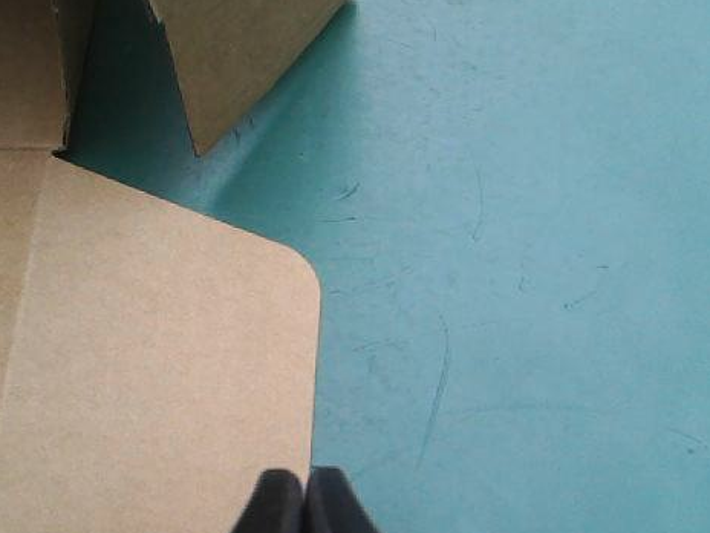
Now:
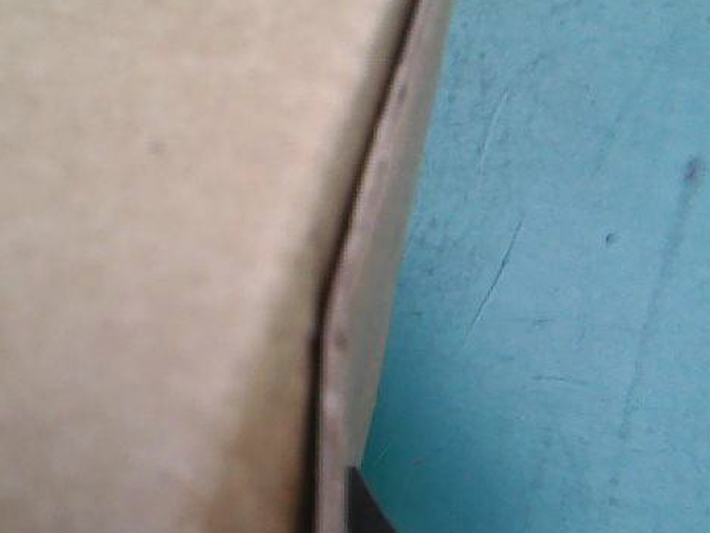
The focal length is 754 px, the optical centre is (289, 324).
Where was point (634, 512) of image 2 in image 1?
[364, 43]
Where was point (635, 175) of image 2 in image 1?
out of view
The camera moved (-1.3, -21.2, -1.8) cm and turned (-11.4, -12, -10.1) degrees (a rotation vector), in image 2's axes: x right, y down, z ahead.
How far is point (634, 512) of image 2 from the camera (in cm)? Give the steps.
Same point in image 1: (364, 43)
Lens distortion: small
Without the rotation = (364, 43) rotated by (11.4, 12, 10.1) degrees = (618, -129)
Parallax in y = -129 - 512 = -641 px
Pixels from centre = -129 - 324 = -453 px
Depth = (focal length × move down - pixels from centre × move ahead) / parallax = (754 × (-21.2) - (-453) × (-1.8)) / (-641) = (-15984.8 - 815.4) / (-641) = -16800.2 / (-641) = 26.2 cm
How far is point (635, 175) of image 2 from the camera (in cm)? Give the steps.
Same point in image 1: out of view, so can't triangulate
Depth by eye ≈ 27.9 cm
